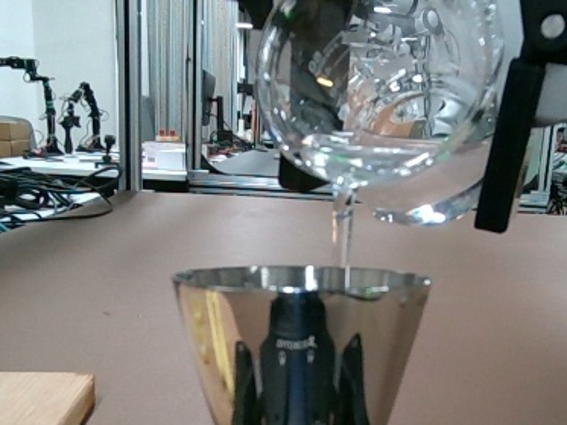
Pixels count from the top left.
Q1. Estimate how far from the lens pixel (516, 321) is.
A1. 517 millimetres

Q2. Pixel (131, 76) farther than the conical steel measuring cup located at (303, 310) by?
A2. 1160 millimetres

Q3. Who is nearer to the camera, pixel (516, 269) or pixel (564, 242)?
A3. Pixel (516, 269)

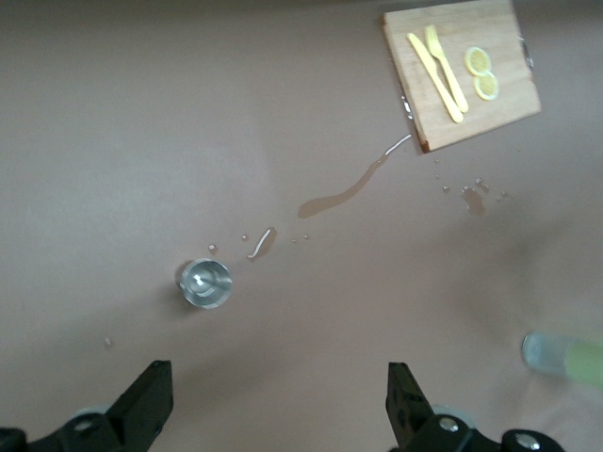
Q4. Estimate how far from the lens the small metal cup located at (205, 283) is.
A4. 449 millimetres

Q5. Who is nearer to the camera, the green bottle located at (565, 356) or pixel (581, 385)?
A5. The green bottle located at (565, 356)

